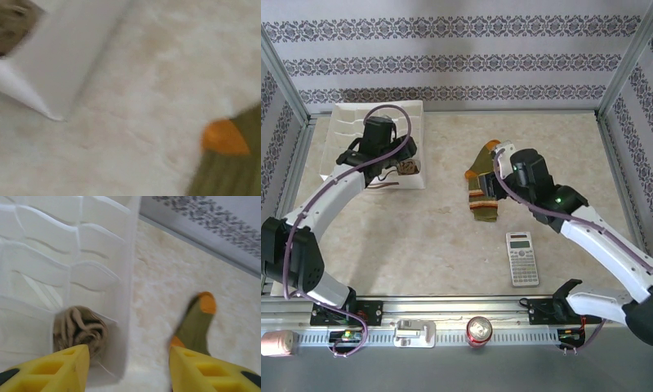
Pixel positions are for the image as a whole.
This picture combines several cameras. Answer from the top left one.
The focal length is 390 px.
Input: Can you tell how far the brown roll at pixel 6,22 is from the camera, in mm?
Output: 355
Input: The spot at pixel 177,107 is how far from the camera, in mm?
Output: 394
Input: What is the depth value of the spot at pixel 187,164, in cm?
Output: 35.9
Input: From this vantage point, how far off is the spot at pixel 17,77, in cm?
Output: 33.4
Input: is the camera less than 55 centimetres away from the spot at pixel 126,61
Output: Yes
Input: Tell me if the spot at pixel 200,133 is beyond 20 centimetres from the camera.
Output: Yes
